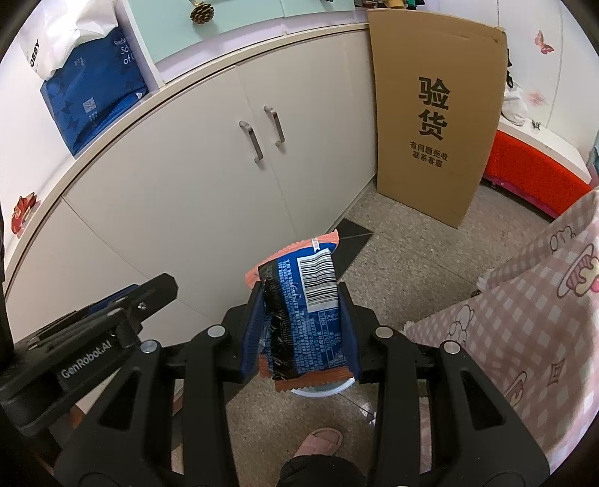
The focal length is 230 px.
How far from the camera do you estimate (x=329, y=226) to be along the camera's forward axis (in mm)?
888

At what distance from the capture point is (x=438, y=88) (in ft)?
1.67

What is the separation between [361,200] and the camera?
1.03 metres

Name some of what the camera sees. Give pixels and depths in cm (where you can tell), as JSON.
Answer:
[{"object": "round white bin", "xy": [326, 390]}, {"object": "crinkly snack wrapper", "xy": [305, 304], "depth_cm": 10.1}]

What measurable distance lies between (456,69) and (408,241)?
26.26 inches

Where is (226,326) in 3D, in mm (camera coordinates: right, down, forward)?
(-29, 38, 82)

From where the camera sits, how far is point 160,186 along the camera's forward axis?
33.9 centimetres

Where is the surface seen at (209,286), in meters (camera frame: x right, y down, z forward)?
(-0.228, 0.140, 0.533)

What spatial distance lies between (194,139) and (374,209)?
0.82 meters

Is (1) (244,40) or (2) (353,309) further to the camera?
(1) (244,40)

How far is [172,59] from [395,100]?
67.5 centimetres

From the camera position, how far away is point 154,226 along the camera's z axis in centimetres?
36.0

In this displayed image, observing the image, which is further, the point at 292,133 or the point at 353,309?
the point at 292,133

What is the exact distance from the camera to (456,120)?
0.54 m

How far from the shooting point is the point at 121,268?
32.7cm

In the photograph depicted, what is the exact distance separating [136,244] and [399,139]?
2.830 feet

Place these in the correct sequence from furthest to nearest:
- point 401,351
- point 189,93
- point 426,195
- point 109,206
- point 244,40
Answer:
1. point 426,195
2. point 244,40
3. point 189,93
4. point 109,206
5. point 401,351

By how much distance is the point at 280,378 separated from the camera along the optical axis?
95mm
